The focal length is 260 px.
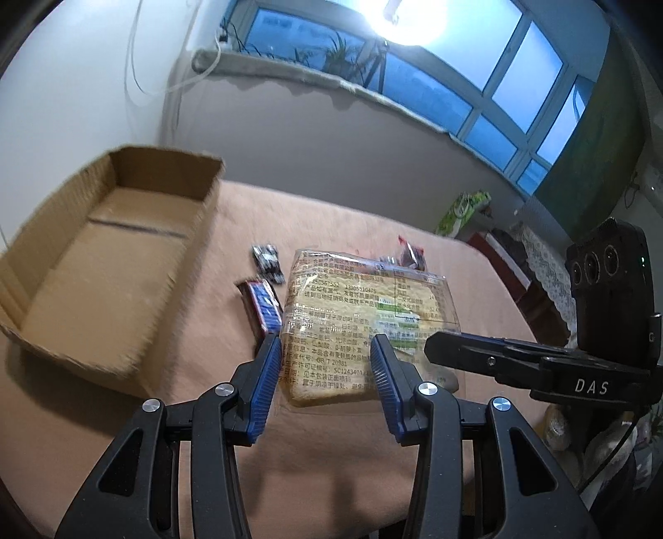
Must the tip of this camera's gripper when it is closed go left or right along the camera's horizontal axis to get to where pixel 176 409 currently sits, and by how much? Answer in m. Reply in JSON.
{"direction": "left", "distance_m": 0.051}

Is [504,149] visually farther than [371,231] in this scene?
Yes

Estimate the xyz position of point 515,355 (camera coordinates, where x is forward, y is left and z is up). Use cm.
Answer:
(9.9, -9.6, -4.1)

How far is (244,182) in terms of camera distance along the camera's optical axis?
0.757 m

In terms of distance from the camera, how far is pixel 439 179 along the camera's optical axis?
86.7 cm

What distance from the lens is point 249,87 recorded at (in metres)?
0.540

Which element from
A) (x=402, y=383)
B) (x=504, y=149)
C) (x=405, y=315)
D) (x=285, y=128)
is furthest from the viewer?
(x=504, y=149)

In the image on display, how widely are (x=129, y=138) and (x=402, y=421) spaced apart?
63.8 centimetres

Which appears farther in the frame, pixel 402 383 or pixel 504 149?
pixel 504 149

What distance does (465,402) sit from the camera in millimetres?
71

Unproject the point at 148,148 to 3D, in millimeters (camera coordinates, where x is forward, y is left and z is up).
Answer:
(226, 221, 157)

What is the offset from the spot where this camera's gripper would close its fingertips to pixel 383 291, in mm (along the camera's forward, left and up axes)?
(19, -34, 25)

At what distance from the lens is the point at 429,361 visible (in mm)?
136

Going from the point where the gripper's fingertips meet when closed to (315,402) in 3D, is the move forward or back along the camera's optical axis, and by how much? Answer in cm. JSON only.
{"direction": "back", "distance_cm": 2.3}

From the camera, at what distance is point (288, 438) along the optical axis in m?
0.154

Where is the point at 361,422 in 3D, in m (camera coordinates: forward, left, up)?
(0.183, -0.028, -0.120)

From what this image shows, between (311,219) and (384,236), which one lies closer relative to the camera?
(311,219)

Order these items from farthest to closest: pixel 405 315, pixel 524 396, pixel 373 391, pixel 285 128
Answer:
pixel 285 128 → pixel 524 396 → pixel 405 315 → pixel 373 391

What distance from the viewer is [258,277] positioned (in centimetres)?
24.7

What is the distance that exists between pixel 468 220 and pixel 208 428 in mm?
1077

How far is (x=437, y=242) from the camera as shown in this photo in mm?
475

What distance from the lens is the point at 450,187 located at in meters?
0.901

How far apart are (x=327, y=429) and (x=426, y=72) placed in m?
1.780

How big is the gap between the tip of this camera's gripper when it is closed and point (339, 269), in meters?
0.043

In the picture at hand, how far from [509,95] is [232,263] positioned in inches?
87.00

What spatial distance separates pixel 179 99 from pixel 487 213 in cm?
123.5

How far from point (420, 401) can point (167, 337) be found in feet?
0.540
